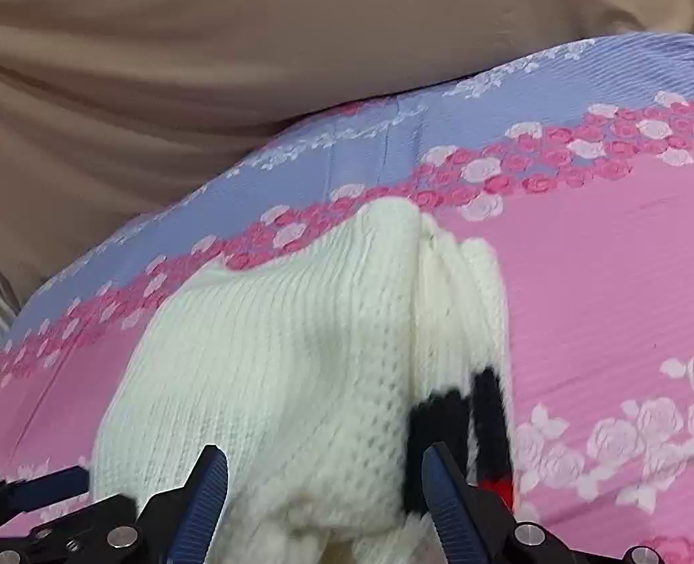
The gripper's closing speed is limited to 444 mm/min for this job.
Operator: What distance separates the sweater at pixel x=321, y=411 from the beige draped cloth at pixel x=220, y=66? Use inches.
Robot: 21.8 inches.
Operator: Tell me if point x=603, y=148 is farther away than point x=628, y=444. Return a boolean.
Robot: True
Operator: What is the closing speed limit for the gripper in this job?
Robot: 444 mm/min
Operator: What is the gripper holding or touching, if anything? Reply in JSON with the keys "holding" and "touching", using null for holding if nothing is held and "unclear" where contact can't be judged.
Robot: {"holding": null, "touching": "unclear"}
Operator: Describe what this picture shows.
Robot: A white knitted garment with black and red parts lies folded on a pink and blue rose-patterned sheet, with a tan cloth behind it and dark gripper fingers in the foreground.
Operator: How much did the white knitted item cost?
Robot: Can't tell from the photo.
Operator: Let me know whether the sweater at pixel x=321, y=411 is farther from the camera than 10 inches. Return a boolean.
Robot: False
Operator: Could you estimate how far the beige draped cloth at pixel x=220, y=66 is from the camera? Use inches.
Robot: 20.7 inches.
